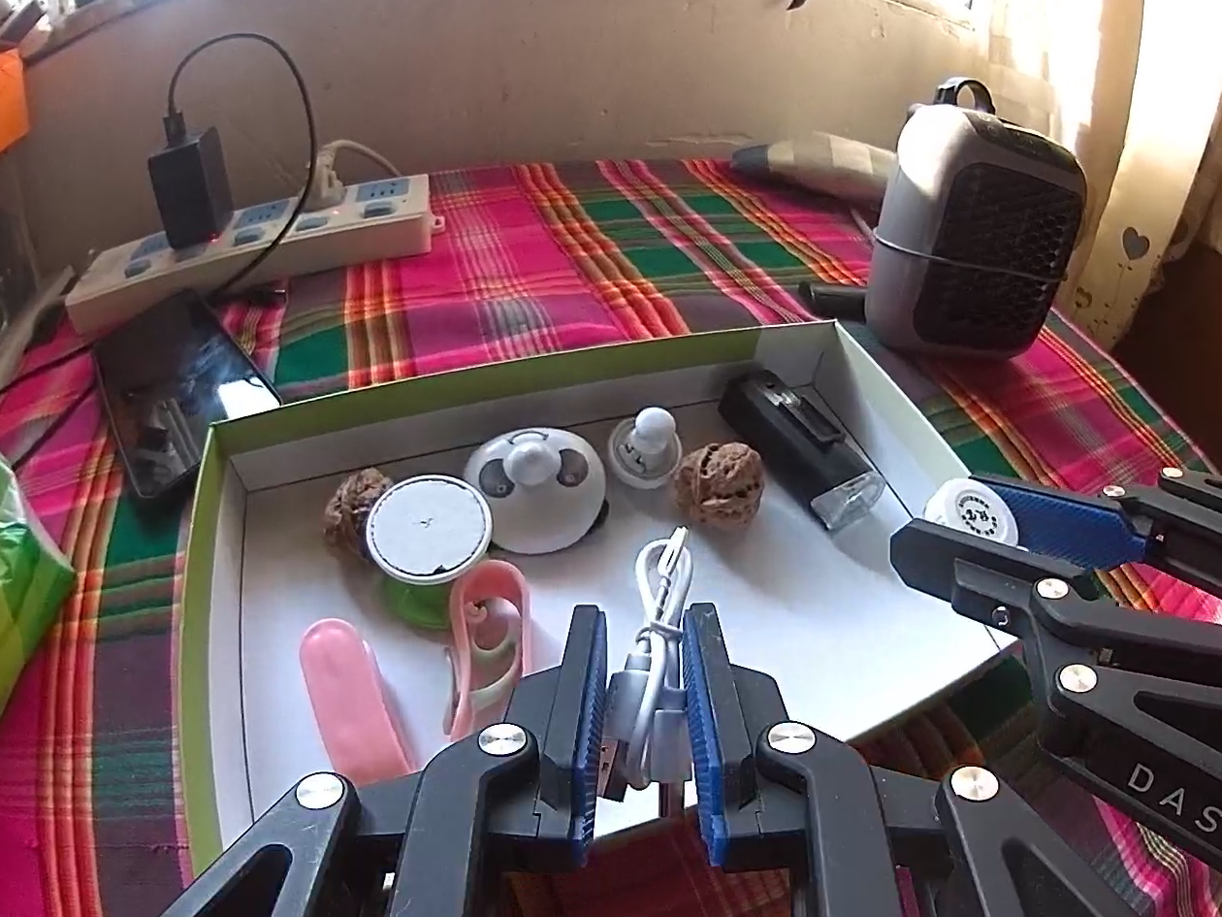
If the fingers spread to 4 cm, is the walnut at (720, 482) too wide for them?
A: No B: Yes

A

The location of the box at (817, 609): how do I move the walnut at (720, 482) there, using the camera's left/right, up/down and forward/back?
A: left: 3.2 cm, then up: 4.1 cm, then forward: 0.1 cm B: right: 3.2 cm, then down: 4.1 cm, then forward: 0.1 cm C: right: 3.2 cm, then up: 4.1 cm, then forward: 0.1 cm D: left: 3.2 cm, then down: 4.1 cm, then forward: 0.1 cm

B

